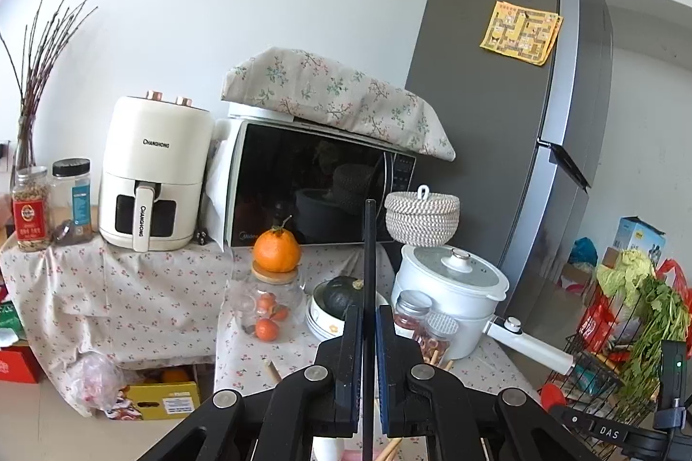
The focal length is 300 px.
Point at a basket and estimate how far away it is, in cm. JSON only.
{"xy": [422, 217], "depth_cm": 58.5}
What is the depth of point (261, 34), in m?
0.638
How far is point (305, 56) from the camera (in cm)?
45.3
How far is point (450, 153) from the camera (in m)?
0.721
